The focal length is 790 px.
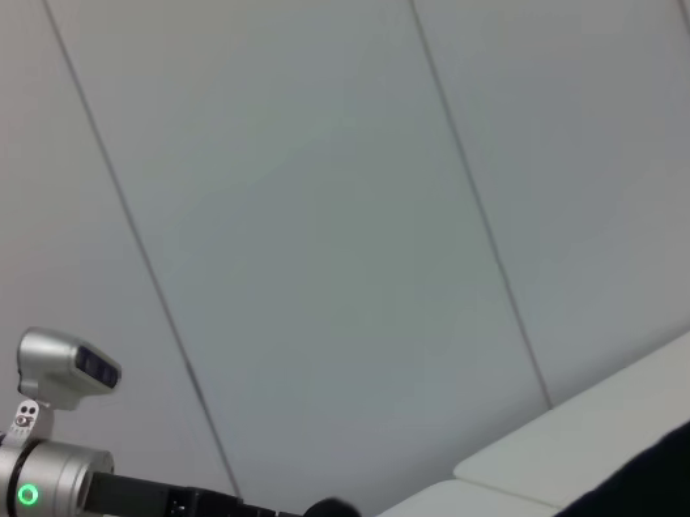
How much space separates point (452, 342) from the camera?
0.944 meters

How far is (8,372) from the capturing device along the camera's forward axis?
2.516 feet

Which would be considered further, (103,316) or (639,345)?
(639,345)

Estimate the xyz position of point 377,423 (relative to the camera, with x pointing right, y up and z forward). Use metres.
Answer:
(0.037, -0.190, 0.905)

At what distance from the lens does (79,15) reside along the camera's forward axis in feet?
2.606

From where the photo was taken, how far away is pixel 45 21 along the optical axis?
784 mm

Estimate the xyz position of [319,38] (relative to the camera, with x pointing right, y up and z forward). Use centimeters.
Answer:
(-2.8, 24.5, 88.4)

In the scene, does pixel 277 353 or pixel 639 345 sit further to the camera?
pixel 639 345

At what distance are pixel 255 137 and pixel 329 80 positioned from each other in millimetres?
110

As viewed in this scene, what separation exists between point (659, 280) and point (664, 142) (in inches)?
7.12

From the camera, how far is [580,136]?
1.008m

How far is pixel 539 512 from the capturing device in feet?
2.347

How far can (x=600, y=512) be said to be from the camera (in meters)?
0.659

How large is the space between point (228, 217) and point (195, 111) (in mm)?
116

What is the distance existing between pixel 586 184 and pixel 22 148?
26.11 inches

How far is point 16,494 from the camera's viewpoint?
1.699ft

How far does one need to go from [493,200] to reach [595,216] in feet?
0.491

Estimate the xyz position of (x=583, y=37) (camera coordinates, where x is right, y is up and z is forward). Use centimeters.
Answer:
(30.0, 27.9, 100.8)

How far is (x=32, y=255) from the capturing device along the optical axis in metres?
0.776

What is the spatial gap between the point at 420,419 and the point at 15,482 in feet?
1.671
